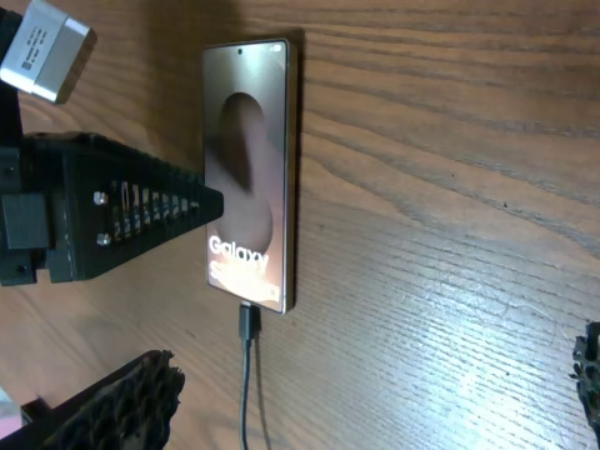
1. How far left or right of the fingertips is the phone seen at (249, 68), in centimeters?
left: 6.6 cm
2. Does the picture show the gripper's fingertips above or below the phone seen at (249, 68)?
below
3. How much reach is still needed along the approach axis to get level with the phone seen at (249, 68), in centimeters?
around 17.8 cm
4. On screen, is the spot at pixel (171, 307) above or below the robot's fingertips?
above
